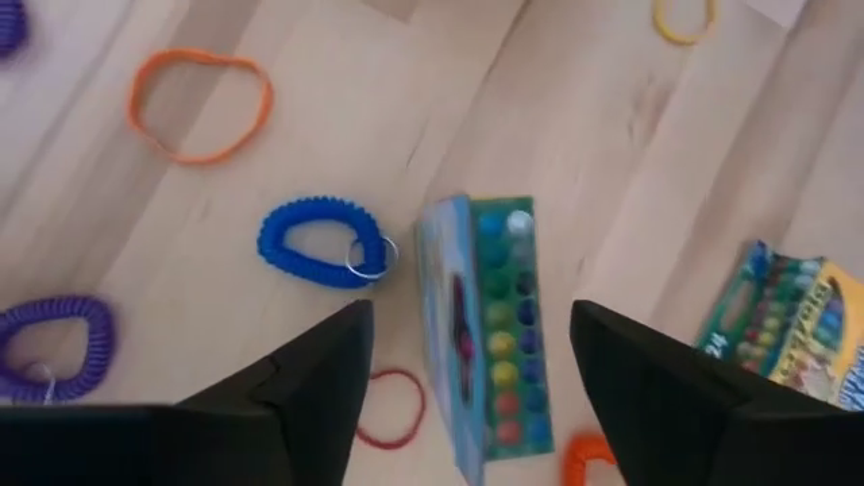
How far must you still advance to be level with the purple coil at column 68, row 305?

7.2 cm

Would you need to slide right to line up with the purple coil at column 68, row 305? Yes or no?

No

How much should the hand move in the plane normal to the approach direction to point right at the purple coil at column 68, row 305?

17.1 cm left, 3.3 cm down

